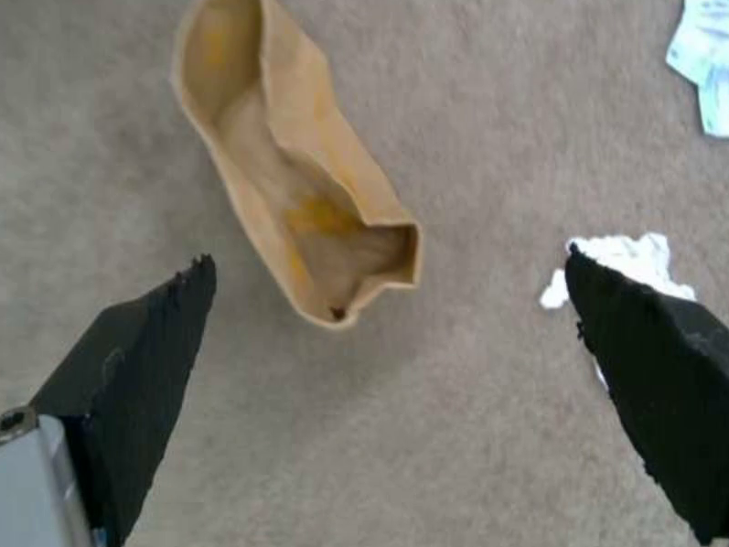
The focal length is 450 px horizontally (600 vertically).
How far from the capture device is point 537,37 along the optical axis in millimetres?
368

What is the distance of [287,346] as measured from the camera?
30.2cm

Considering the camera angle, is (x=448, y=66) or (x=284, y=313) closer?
(x=284, y=313)

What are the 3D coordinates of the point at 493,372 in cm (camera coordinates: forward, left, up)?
(32.4, -9.5, -5.5)

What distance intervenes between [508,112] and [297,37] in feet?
0.561

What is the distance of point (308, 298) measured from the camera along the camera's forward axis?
0.255m

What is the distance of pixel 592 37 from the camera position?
0.377 m

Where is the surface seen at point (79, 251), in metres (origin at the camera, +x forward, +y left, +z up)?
(0.287, 0.187, 0.011)

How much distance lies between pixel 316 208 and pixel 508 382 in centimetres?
16.9

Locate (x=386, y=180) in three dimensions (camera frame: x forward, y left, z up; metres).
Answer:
(0.327, -0.016, 0.051)

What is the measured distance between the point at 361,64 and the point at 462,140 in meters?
0.089

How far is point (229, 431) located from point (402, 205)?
170 mm

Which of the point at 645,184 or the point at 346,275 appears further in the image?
the point at 645,184

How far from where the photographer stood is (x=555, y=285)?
13.35 inches

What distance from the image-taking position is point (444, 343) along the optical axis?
1.053 feet

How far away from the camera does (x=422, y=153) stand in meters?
0.338

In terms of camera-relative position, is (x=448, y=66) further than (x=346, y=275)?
Yes

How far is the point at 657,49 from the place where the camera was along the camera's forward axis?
1.266 ft

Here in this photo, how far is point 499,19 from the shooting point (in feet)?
1.195

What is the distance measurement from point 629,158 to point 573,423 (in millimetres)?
171

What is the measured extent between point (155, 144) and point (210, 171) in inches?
1.58
